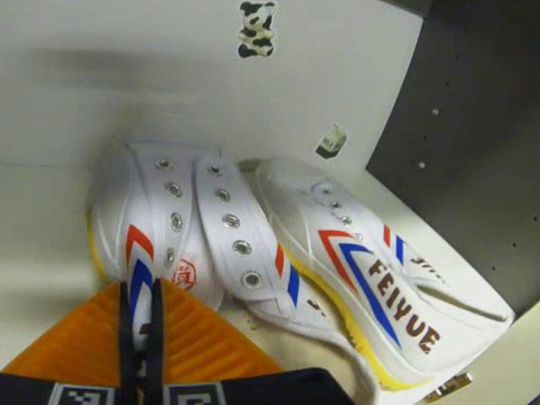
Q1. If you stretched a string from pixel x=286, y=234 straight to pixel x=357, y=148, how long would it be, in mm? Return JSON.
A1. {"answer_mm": 211}

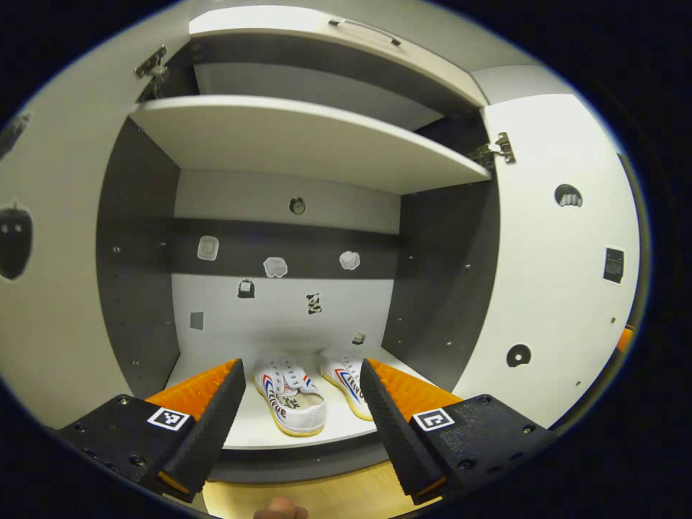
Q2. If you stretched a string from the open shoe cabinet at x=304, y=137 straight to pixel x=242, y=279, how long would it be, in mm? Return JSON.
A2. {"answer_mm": 307}

